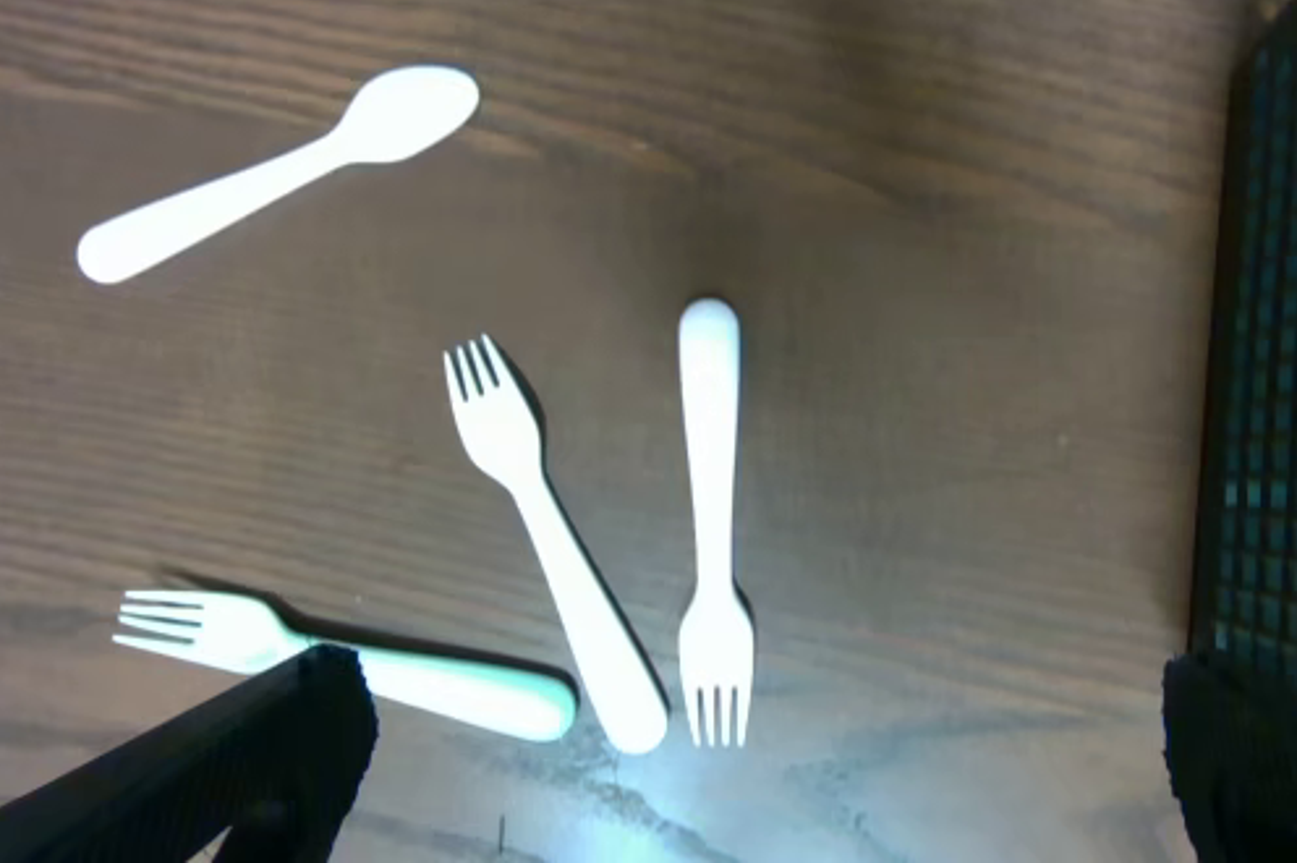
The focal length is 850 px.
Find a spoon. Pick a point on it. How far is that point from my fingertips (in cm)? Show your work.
Where the fingertips would meet: at (745, 694), depth: about 9.5 cm
Spoon: at (414, 103), depth: about 32.3 cm
Ahead = object depth - fingertip depth = 32.3 - 9.5 = 22.8 cm
Right of the fingertips: about -12.9 cm
Down from the fingertips: about -14.5 cm
Distance = sqrt(ahead^2 + right^2 + down^2) = sqrt(22.8^2 + (-12.9)^2 + (-14.5)^2) = 29.9 cm
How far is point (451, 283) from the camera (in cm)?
31.7
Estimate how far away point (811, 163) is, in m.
0.325
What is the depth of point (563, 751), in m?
0.301
